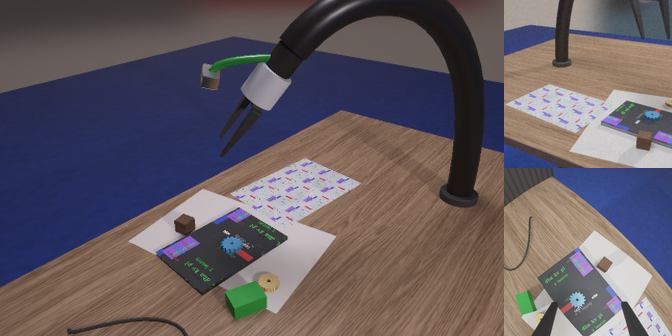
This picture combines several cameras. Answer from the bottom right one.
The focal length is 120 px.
The lateral correction needed for the cube near column 604, row 265 is to the right.
The book near column 585, row 282 is positioned to the gripper's left.
Horizontally, the sheet of paper near column 652, row 326 is offset from the gripper to the right.
With the gripper as reference, the gear near column 578, row 301 sits to the left.
The distance from the camera to the cube near column 604, row 265 is 0.355 m.
